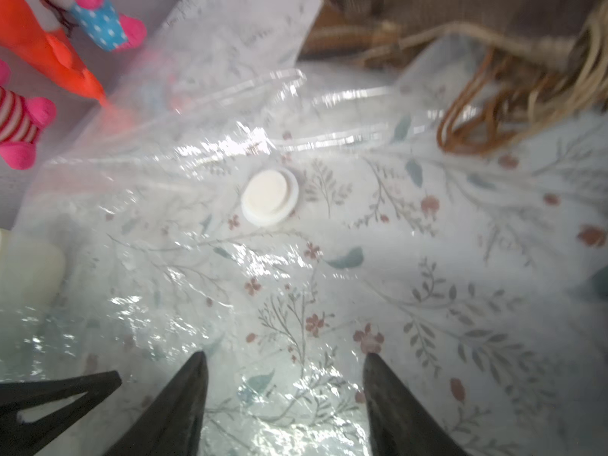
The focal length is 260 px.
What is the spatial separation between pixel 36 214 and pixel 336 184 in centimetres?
49.2

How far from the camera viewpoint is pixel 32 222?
37.7 cm

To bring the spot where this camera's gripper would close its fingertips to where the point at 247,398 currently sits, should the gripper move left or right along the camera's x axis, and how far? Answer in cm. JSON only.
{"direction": "left", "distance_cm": 3.3}

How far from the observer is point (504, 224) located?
0.165m

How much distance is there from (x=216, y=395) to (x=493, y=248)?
0.206m

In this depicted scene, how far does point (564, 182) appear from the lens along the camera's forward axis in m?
0.163

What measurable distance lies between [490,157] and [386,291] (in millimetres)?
110

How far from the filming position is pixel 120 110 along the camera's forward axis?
0.428m

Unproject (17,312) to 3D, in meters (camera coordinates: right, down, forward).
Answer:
(-0.304, 0.084, 0.249)

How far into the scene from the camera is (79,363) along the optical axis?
0.237 meters

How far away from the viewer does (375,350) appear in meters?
0.163

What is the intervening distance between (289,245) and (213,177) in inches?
5.02

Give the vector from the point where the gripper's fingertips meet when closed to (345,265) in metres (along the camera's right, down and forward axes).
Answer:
(0.036, -0.024, 0.093)

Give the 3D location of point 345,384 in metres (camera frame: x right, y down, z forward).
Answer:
(0.025, 0.090, 0.162)

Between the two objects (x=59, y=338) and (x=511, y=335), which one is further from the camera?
(x=59, y=338)

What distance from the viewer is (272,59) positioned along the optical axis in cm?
33.1

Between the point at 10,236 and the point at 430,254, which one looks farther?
the point at 10,236

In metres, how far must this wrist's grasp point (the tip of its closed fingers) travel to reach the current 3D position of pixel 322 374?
0.084

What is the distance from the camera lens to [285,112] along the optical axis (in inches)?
10.90

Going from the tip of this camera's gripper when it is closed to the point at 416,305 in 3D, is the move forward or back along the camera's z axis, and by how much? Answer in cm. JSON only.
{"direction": "forward", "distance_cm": 6.9}

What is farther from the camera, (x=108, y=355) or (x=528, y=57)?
(x=108, y=355)

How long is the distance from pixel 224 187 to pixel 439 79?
21.6cm

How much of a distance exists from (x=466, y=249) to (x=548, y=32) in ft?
0.391

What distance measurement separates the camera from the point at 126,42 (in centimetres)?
42.0

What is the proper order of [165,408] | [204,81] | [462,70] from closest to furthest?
[165,408]
[462,70]
[204,81]

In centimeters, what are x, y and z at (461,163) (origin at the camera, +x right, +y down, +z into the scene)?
(10.9, -4.3, 18.8)

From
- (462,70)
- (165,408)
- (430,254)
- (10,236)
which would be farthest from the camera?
(10,236)
